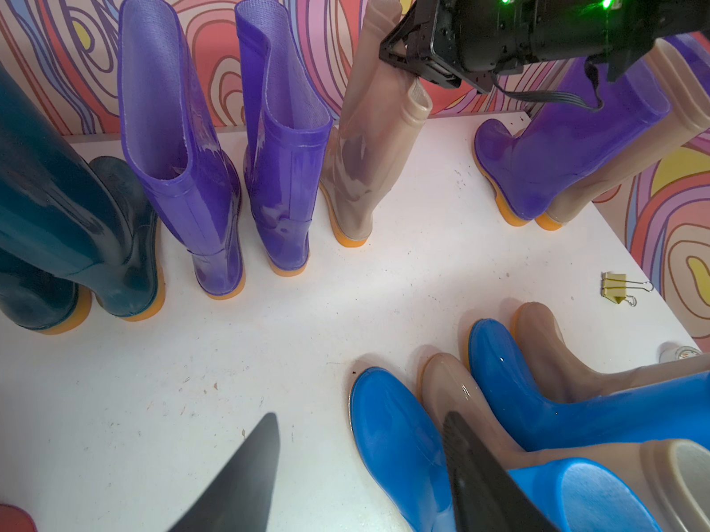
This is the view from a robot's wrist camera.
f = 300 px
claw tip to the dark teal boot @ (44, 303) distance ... 39.5 centimeters.
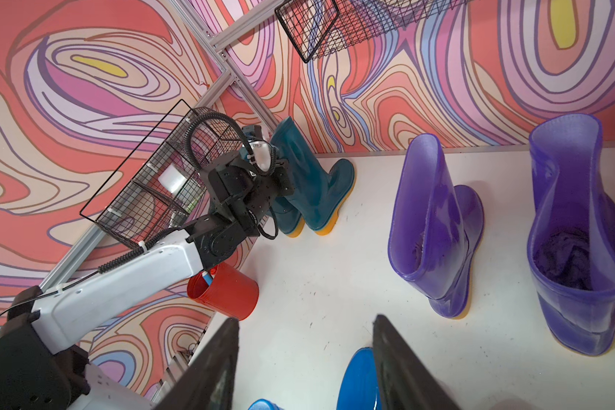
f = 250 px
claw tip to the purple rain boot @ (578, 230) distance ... 39.6 centimeters.
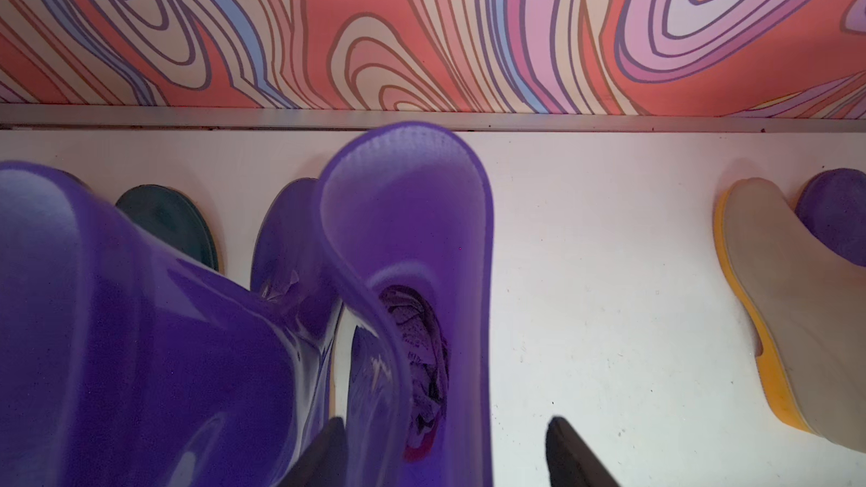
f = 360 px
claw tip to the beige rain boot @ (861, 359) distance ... 39.0 centimeters.
